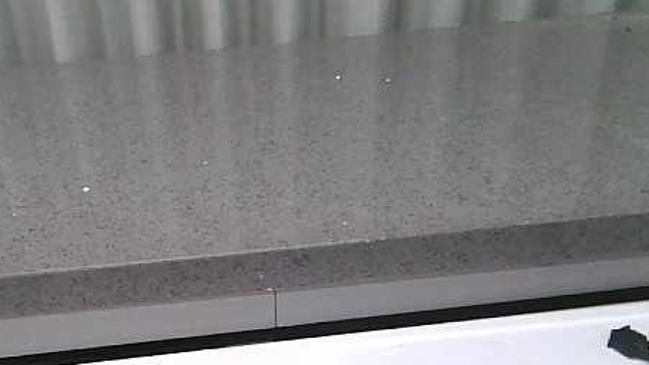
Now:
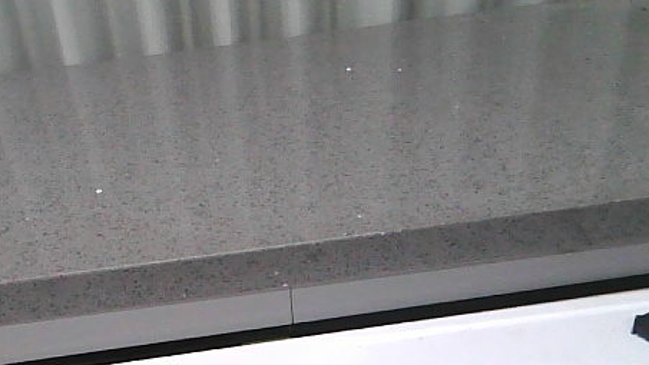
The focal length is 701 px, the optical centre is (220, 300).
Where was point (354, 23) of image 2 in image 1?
[342, 32]
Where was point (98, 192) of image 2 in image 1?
[85, 190]
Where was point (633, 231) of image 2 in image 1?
[611, 246]
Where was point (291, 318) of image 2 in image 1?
[274, 322]
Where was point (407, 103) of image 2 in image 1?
[394, 113]
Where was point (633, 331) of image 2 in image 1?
[609, 344]
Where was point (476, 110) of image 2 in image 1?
[461, 123]
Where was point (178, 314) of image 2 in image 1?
[162, 314]
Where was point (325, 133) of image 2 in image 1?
[313, 140]
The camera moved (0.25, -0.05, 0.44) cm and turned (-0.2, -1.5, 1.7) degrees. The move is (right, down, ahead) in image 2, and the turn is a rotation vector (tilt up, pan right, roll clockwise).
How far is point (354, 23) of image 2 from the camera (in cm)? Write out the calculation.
Match in image 1: (342, 32)
Lens distortion: small
Corrected for the turn = (342, 32) rotated by (0.2, 1.5, -1.7) degrees = (353, 24)
Disparity in x = 353 - 354 = -1 px, too small to triangulate
Depth: about 110.9 cm
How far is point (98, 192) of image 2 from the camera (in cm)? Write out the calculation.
Match in image 1: (85, 190)
Lens distortion: small
Corrected for the turn = (85, 190) rotated by (0.2, 1.5, -1.7) degrees = (101, 192)
Disparity in x = 101 - 98 = 3 px, too small to triangulate
Depth: about 69.2 cm
